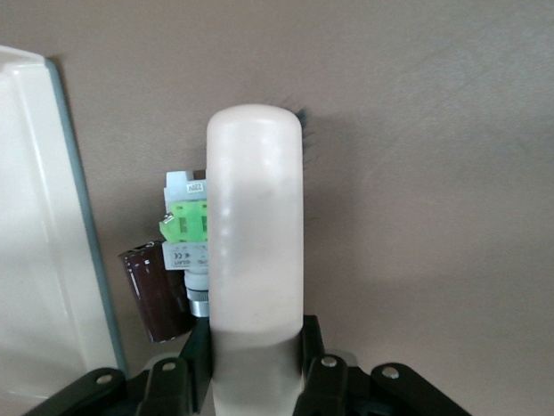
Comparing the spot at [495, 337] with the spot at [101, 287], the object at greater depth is the spot at [101, 287].
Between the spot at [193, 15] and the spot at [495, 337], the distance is 23cm.
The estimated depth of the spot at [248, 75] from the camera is 18cm.
